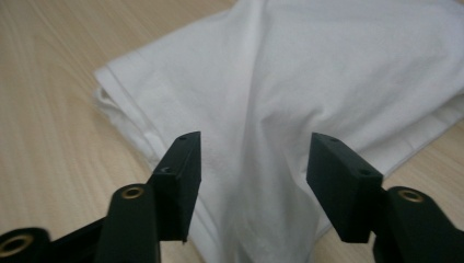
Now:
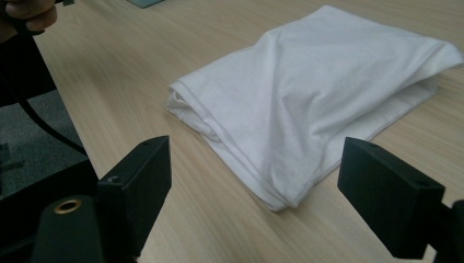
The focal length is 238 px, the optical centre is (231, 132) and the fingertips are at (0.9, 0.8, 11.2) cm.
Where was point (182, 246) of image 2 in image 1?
out of view
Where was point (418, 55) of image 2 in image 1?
out of view
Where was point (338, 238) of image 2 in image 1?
out of view
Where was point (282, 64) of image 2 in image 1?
[269, 51]
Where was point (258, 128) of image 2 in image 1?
[225, 155]
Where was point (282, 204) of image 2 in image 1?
out of view
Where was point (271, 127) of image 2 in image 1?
[245, 155]
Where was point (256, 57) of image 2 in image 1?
[230, 33]
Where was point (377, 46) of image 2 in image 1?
[417, 31]
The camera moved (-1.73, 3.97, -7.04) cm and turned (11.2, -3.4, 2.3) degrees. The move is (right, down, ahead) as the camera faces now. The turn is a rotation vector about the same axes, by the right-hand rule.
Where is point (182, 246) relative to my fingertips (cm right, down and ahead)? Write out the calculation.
In image 1: out of view, so can't triangulate
Depth ~ 15.1 cm
Right of the camera = (x - centre x) * depth / focal length = (182 - 231) * 15.1 / 238 = -3.1 cm
Down from the camera = (y - centre y) * depth / focal length = (246 - 132) * 15.1 / 238 = 7.2 cm
From the fingertips = (right, down, depth) - fingertips = (-3.1, 7.2, 15.1) - (0.9, 0.8, 11.2) = (-4.0, 6.4, 3.9) cm
Between the fingers? no
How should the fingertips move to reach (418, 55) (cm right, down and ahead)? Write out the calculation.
In image 1: out of view, so can't triangulate
Depth ~ 19.1 cm
Right of the camera ~ 15.2 cm
Down from the camera ~ -6.3 cm
From the fingertips = (right, down, depth) - fingertips = (15.2, -6.3, 19.1) - (0.9, 0.8, 11.2) = (14.3, -7.1, 7.9) cm
Between the fingers? no
